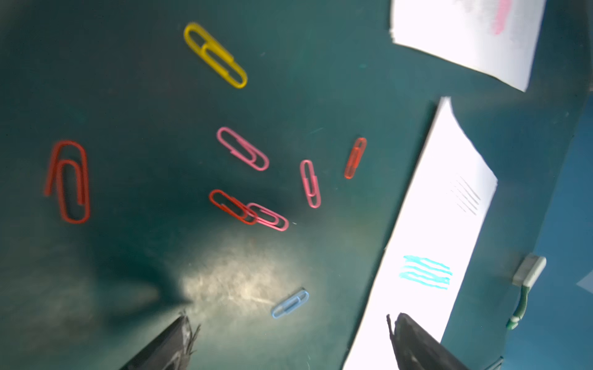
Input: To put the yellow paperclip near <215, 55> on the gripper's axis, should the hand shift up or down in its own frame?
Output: up
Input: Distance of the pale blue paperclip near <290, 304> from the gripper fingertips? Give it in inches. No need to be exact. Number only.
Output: 2
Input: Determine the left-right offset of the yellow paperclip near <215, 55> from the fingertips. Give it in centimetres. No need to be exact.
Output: 3 to the left
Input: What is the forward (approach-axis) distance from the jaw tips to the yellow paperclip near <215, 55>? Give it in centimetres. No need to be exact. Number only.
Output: 5
